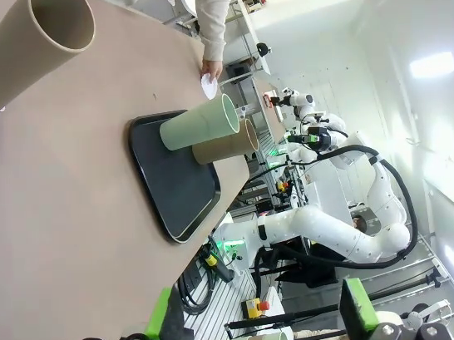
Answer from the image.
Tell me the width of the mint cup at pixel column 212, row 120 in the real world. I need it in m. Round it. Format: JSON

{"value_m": 0.07}

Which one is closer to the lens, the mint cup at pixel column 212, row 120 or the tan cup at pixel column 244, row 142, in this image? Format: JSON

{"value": "mint cup"}

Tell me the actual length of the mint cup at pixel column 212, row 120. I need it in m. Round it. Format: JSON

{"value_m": 0.17}

